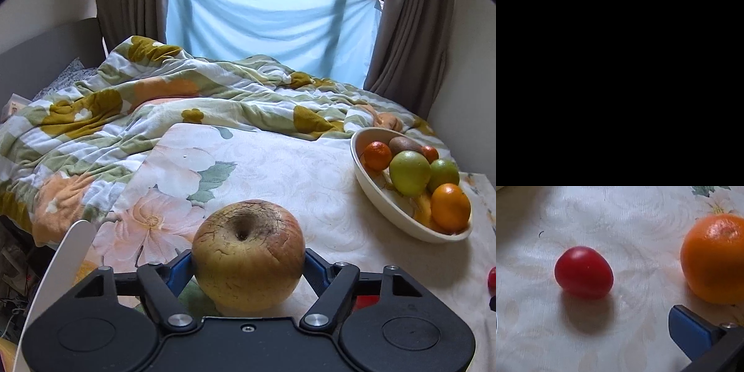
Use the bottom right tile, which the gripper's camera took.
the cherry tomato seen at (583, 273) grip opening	3.5 centimeters
